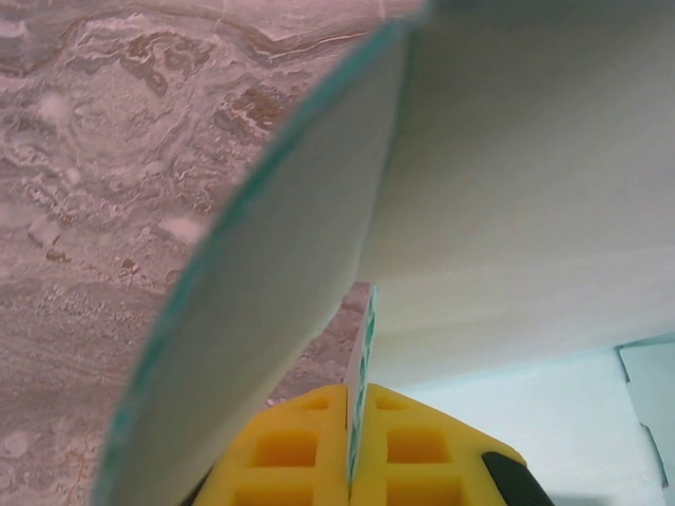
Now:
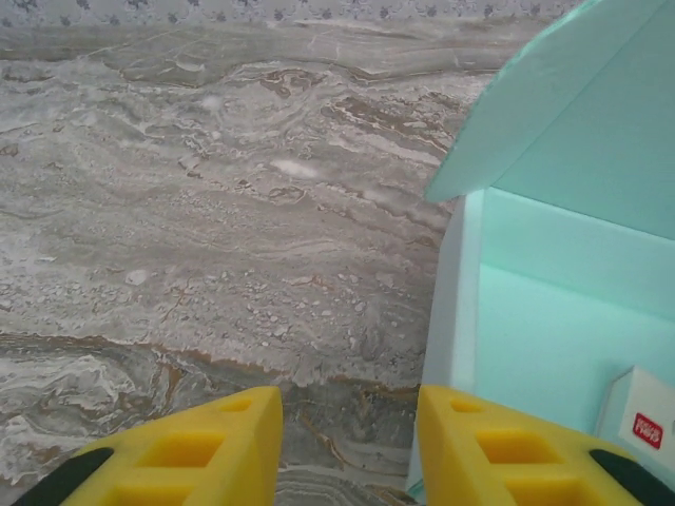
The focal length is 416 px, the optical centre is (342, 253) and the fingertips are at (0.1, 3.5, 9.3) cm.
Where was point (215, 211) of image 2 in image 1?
[99, 319]
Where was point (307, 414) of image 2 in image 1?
out of view
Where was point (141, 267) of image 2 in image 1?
[18, 427]
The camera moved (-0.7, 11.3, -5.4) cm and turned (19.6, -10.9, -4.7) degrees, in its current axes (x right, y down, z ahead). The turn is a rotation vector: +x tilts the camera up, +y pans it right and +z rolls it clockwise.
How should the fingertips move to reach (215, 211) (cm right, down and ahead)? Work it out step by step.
In image 1: (99, 319)
Lens distortion: small
With the camera's turn undone = (99, 319) rotated by (-19.6, 10.9, 4.7) degrees = (166, 447)
Shift in y = 447 - 211 = 236 px
Pixels from centre = 447 - 253 = 194 px
Depth = (focal length * move down - pixels from centre * move ahead) / shift = (416 * 11.3 - 194 * (-5.4)) / 236 = (4700.8 - (-1047.6)) / 236 = 5748.4 / 236 = 24.4 cm
Right of the camera = (x - centre x) * depth / focal length = (215 - 342) * 24.4 / 416 = -7.4 cm
Down from the camera = (y - centre y) * depth / focal length = (211 - 253) * 24.4 / 416 = -2.5 cm
From the fingertips = (right, down, depth) - fingertips = (-7.4, -2.5, 24.4) - (0.1, 3.5, 9.3) = (-7.5, -6.0, 15.1) cm
Between the fingers? no
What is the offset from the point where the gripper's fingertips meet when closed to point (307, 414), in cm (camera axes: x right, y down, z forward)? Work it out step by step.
In image 1: out of view, so can't triangulate
Depth by eye: about 16.4 cm
Right of the camera = (x - centre x) * depth / focal length = (307 - 342) * 16.4 / 416 = -1.4 cm
Down from the camera = (y - centre y) * depth / focal length = (414 - 253) * 16.4 / 416 = 6.3 cm
From the fingertips = (right, down, depth) - fingertips = (-1.4, 6.3, 16.4) - (0.1, 3.5, 9.3) = (-1.5, 2.8, 7.1) cm
Between the fingers? no
